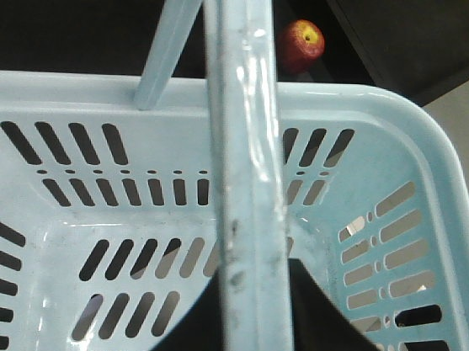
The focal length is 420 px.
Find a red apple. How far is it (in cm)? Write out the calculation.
Position in the image: (300, 42)
Opposite edges: (279, 65), (317, 27)
Size in the image = sqrt((317 - 279)**2 + (65 - 27)**2) = 54 px
Physical size ~ 8.3 cm
Depth = focal length * physical size / size in the image = 420 * 8.3 / 54 = 64.6 cm
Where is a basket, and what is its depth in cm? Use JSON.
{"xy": [109, 248], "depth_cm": 31.0}
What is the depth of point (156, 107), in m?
0.207
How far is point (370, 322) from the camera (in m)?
0.269
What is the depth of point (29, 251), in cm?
29.1
